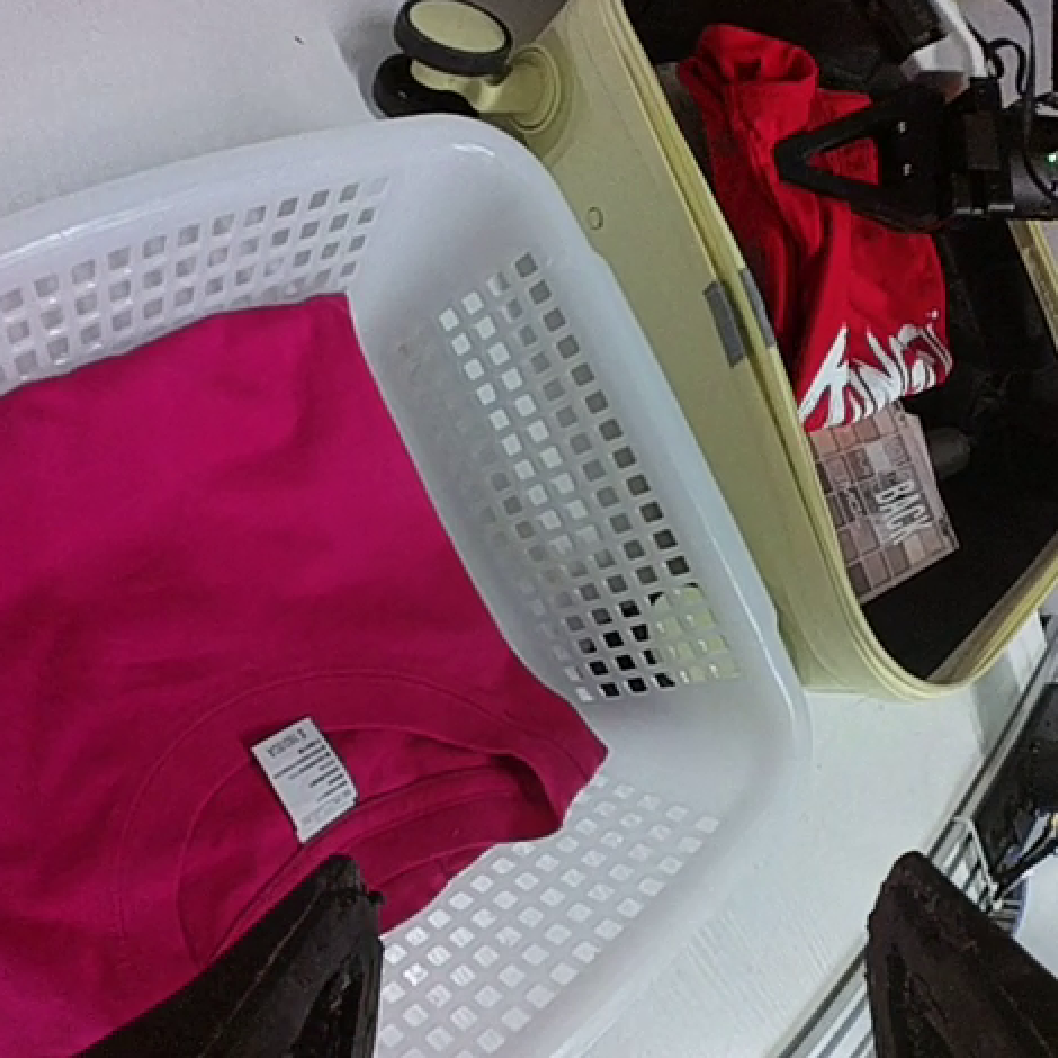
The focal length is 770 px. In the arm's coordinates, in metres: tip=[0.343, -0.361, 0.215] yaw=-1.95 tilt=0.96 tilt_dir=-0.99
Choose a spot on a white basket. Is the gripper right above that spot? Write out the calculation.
White basket: at (530, 399)
Going straight down, the gripper lands at: (293, 790)
Error right in the image ≈ 0.062 m
Error up in the image ≈ 0.137 m
Image right, in the arm's axes = (cos(yaw), sin(yaw)) = (cos(-1.95), sin(-1.95)) = (-0.370, -0.929)
Image up, in the arm's axes = (-sin(yaw), cos(yaw)) = (0.929, -0.370)
Move = error right · image right + error up · image up = 0.062 · (-0.370, -0.929) + 0.137 · (0.929, -0.370) = (0.104, -0.108) m
Target = tip + move = (0.343, -0.361) + (0.104, -0.108) = (0.447, -0.469) m
Distance to move = √(0.104² + (-0.108)²) = 0.150 m
Lined up (within 0.02 m)? 0.150 ≥ 0.02, so no
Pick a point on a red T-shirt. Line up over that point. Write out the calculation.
Red T-shirt: at (194, 557)
Going straight down, the gripper lands at: (293, 790)
Error right in the image ≈ -0.037 m
Error up in the image ≈ 0.071 m
Image right, in the arm's axes = (cos(yaw), sin(yaw)) = (cos(-1.95), sin(-1.95)) = (-0.370, -0.929)
Image up, in the arm's axes = (-sin(yaw), cos(yaw)) = (0.929, -0.370)
Move = error right · image right + error up · image up = -0.037 · (-0.370, -0.929) + 0.071 · (0.929, -0.370) = (0.080, 0.008) m
Target = tip + move = (0.343, -0.361) + (0.080, 0.008) = (0.423, -0.353) m
Distance to move = √(0.080² + 0.008²) = 0.080 m
Lined up before moving (within 0.02 m)? 0.080 ≥ 0.02, so no
